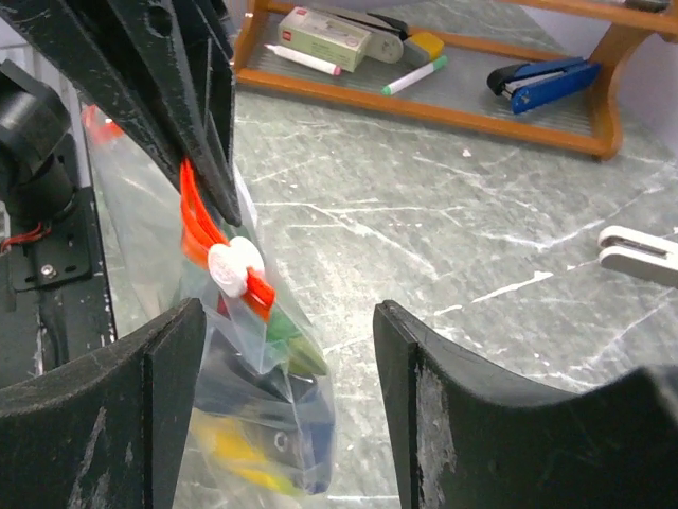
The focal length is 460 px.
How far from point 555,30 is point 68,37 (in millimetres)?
791

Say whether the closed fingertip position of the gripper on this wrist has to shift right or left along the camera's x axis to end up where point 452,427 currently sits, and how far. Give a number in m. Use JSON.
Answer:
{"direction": "right", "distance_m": 0.033}

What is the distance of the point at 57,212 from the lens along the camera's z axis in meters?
0.432

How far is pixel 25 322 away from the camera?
1.271 ft

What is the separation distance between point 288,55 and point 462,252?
34.2cm

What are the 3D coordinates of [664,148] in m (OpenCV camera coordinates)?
(0.424, -0.138, 0.626)

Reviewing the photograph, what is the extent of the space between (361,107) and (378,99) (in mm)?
30

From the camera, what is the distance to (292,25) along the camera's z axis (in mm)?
588

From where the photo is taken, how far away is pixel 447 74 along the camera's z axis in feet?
2.106

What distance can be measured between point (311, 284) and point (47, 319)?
0.245m

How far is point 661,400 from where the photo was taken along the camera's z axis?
0.113ft

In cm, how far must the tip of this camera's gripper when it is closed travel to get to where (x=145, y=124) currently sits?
8.6

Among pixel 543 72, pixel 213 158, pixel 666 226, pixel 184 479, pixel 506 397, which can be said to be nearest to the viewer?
pixel 506 397

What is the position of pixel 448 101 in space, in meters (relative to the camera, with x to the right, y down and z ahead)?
(0.142, -0.200, 0.611)

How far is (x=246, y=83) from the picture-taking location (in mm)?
593

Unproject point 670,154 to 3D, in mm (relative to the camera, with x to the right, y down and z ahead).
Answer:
(427, -130, 622)

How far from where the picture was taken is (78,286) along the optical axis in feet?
1.367

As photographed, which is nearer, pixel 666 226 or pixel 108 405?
pixel 108 405

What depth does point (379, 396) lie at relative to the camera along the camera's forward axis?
0.402 metres

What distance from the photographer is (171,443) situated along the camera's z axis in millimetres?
107

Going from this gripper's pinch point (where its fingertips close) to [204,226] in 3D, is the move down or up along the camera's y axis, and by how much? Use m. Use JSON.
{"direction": "up", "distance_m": 0.028}

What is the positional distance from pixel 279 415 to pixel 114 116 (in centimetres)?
13.7

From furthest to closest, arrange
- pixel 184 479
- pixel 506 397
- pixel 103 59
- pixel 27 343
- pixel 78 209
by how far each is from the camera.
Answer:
pixel 78 209
pixel 27 343
pixel 184 479
pixel 103 59
pixel 506 397

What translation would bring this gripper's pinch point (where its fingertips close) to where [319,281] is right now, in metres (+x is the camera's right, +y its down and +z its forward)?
(-0.004, 0.009, 0.307)

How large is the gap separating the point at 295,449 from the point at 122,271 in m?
0.303

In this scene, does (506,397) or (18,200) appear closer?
(506,397)
